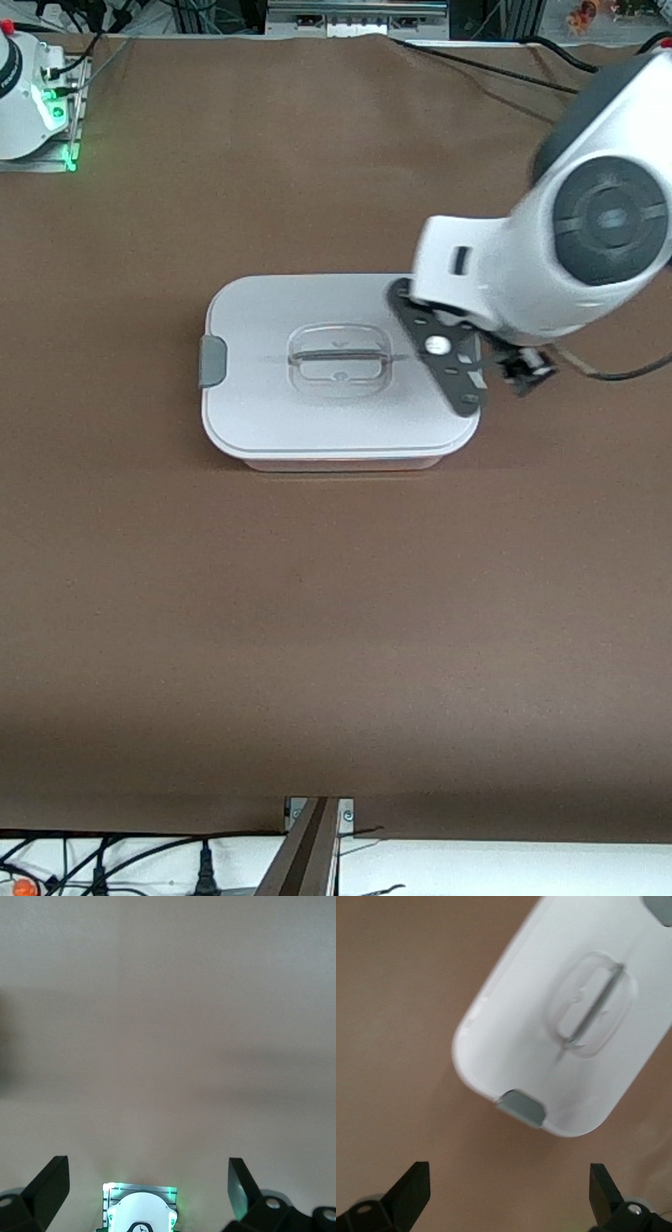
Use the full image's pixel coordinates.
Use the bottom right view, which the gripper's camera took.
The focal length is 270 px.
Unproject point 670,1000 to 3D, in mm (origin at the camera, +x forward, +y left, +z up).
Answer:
(343, -222, 85)

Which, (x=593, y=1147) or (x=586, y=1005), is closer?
(x=586, y=1005)

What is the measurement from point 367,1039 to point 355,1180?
24.3cm

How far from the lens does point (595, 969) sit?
12.69 inches

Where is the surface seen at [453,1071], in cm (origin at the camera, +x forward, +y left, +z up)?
(47.1, 8.5, -1.4)

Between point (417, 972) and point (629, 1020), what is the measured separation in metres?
0.320

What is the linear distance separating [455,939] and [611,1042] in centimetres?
28.4

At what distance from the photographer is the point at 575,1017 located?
33.1 centimetres

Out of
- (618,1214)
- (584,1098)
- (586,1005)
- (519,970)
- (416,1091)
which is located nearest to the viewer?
(618,1214)

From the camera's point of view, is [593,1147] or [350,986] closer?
[350,986]

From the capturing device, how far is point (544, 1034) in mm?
328

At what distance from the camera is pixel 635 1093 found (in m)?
0.548

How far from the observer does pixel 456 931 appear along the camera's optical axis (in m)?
0.427

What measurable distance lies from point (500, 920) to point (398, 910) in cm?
15.0

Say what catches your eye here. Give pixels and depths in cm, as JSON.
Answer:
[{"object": "box", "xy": [533, 1023], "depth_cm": 32.3}]

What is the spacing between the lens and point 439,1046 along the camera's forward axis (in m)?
0.458

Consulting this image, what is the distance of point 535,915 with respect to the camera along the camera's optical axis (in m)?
0.297

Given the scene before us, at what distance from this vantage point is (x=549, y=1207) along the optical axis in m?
0.565
